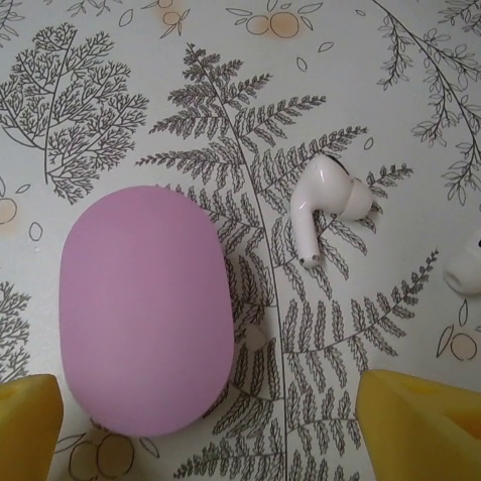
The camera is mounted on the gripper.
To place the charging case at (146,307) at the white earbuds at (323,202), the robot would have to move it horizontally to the right in the image.
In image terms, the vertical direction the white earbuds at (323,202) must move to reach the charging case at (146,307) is down.
